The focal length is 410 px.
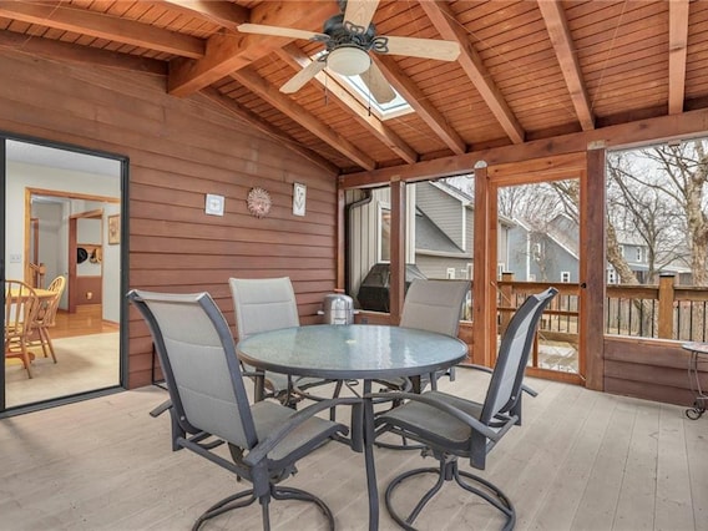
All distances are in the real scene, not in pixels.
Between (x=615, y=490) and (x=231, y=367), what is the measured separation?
2101 mm

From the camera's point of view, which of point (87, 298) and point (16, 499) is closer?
point (16, 499)

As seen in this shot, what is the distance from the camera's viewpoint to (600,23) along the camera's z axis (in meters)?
2.79

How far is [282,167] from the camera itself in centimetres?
496

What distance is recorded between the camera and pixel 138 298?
148 centimetres

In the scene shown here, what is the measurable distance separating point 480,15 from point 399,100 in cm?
142

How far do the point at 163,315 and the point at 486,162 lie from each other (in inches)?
153

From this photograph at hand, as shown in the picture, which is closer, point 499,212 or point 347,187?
point 499,212

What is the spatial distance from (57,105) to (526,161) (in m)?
4.26

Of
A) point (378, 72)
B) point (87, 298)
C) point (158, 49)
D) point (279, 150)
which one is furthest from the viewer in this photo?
point (87, 298)

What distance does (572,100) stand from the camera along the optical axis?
3.46 meters

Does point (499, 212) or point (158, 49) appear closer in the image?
point (158, 49)

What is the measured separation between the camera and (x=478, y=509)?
6.41 ft

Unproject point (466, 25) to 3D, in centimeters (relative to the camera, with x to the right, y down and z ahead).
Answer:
(81, -173, 294)

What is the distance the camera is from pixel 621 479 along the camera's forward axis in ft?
7.35

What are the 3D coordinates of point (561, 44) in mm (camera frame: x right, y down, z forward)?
(1423, -1518, 2809)

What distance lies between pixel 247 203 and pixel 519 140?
2.97 metres

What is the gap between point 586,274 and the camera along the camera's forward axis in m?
3.89

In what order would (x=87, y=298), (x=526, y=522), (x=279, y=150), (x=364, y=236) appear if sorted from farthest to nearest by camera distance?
(x=87, y=298), (x=364, y=236), (x=279, y=150), (x=526, y=522)

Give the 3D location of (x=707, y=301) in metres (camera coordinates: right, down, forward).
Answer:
(3.11, 0.31, 3.62)

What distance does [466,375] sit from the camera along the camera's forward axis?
428cm

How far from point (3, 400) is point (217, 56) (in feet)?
10.2

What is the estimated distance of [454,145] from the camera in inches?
176
